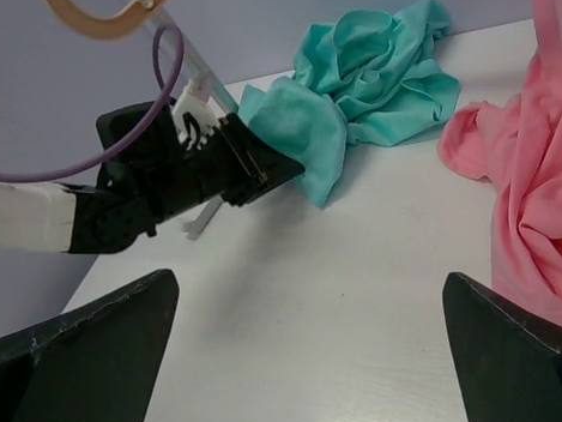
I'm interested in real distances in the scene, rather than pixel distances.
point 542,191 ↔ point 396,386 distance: 210 mm
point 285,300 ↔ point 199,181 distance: 160 mm
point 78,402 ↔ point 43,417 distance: 11 mm
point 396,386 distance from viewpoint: 391 mm
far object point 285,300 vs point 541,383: point 285,300
